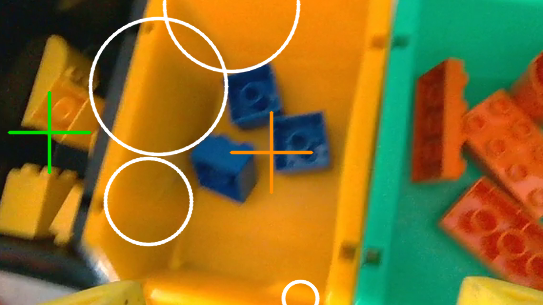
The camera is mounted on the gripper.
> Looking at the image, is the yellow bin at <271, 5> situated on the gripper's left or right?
left
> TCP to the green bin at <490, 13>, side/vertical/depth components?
right 3.3 inches, up 2.2 inches, forward 4.2 inches
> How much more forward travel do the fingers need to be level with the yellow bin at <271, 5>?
5.4 inches
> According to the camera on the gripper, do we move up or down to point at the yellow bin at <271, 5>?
up
